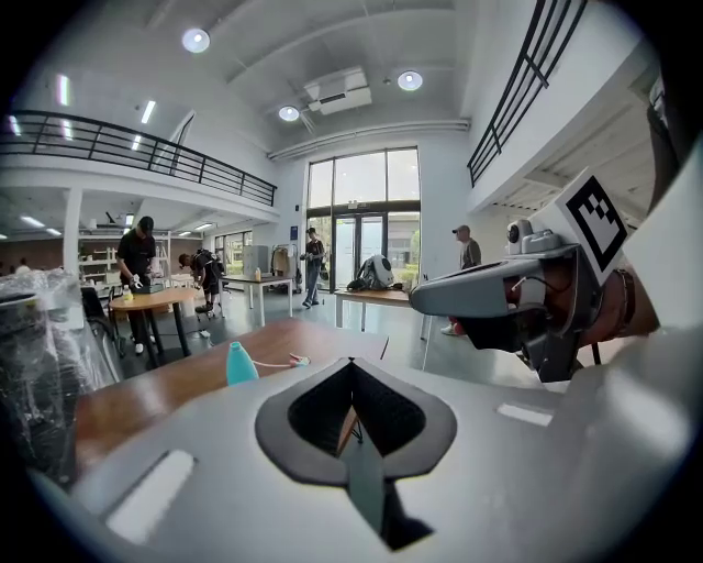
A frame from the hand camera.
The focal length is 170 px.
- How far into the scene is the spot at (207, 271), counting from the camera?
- ~263.2 centimetres.
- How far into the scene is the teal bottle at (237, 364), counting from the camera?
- ~30.8 centimetres.
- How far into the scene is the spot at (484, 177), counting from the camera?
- ~231.7 centimetres.
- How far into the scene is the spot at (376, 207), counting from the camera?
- ~432.3 centimetres.
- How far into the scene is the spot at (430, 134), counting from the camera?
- ~341.2 centimetres.
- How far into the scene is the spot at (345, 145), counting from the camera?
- ~416.6 centimetres.
